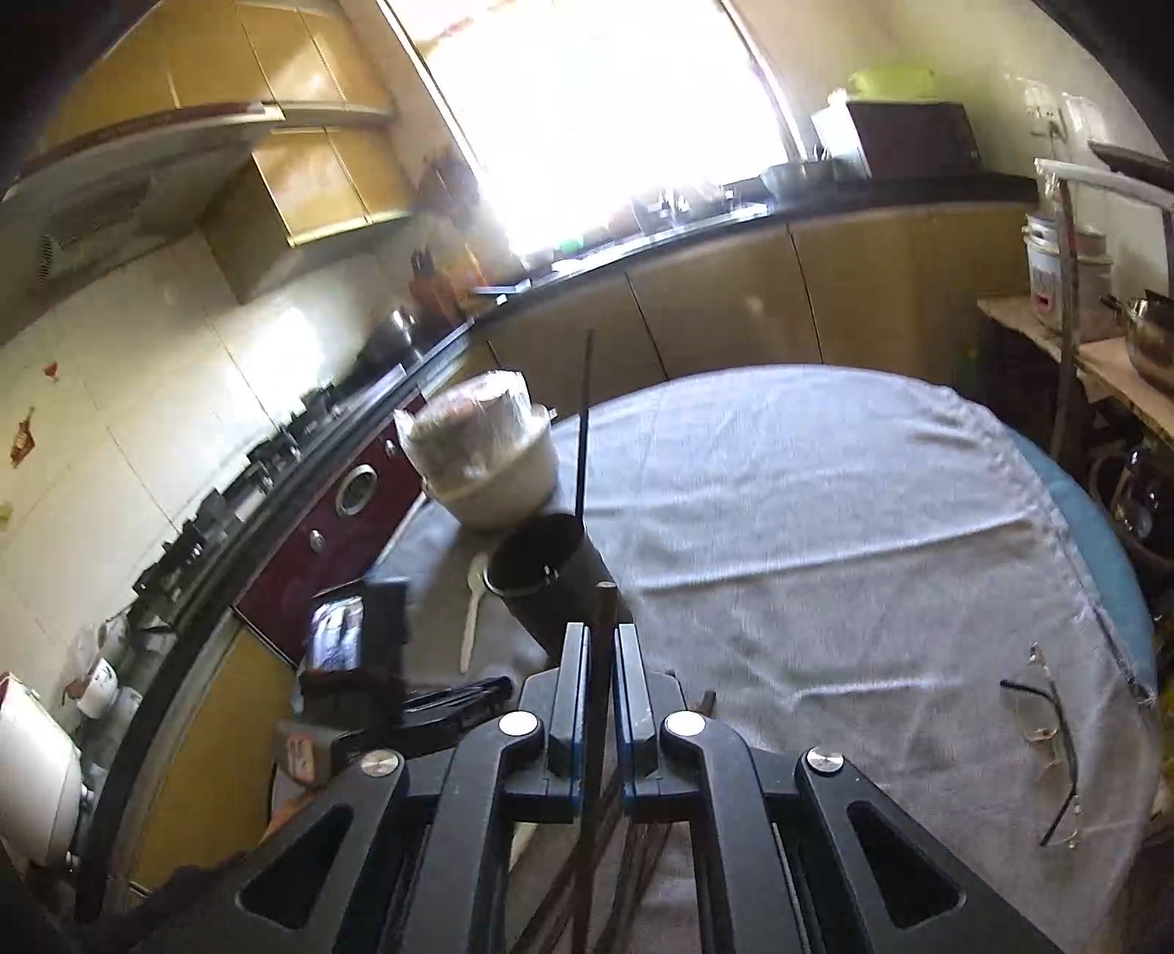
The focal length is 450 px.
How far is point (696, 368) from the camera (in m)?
1.123
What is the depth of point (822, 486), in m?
0.378
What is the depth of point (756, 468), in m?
0.439
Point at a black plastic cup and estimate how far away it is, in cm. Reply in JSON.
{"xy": [523, 564], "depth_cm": 33.5}
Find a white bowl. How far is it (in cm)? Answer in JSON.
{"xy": [511, 494], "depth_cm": 51.0}
